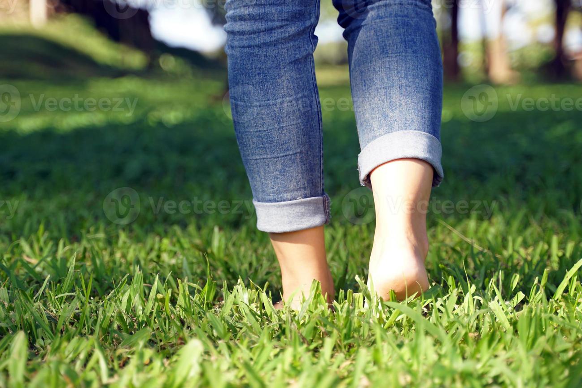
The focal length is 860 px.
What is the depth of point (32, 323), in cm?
124.5
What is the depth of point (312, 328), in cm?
120.7
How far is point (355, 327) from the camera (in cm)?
122.3
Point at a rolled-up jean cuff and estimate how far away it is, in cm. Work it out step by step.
Pixel: (401, 152)
Opposite edges: (359, 157), (441, 148)
Size in the image = √((441 − 359)² + (157 − 148)²) = 82 px
Physical size ≈ 12.0 cm
Distance from the camera = focal length × physical size ÷ size in the image = 860 × 12.0 ÷ 82 = 125.9 cm
